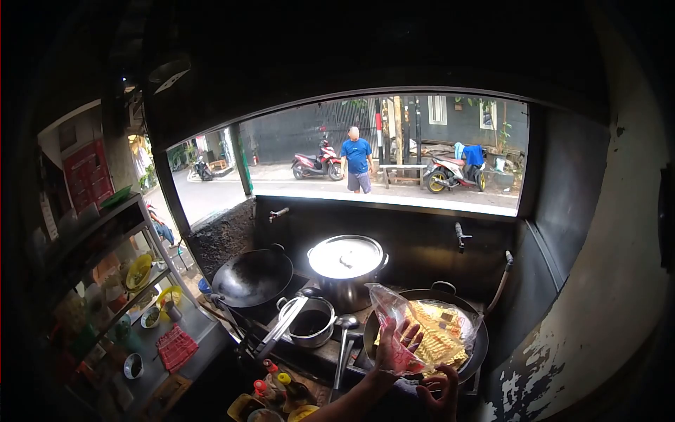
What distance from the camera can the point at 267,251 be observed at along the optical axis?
118.0cm

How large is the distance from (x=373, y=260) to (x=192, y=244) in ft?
3.160

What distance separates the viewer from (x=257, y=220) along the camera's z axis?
4.361 ft

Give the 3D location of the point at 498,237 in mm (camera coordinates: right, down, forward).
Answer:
(675, 83, 781)

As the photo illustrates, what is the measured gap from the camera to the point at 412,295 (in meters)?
0.864

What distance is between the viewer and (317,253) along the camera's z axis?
0.968 m

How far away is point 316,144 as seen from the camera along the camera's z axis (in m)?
7.171

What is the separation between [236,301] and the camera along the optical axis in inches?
36.78

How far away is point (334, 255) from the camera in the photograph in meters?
0.945

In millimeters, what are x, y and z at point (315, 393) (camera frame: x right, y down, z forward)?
(-110, 645, 603)

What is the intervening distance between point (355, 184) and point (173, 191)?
311.7 centimetres

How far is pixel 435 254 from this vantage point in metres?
0.906

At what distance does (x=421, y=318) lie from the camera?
731mm

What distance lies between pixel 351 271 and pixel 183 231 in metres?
0.924

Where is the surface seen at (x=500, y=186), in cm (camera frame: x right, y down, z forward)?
(326.7, -68.7, 365.7)

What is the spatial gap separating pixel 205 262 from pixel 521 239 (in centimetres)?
161.1

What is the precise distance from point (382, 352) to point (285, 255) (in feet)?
2.993
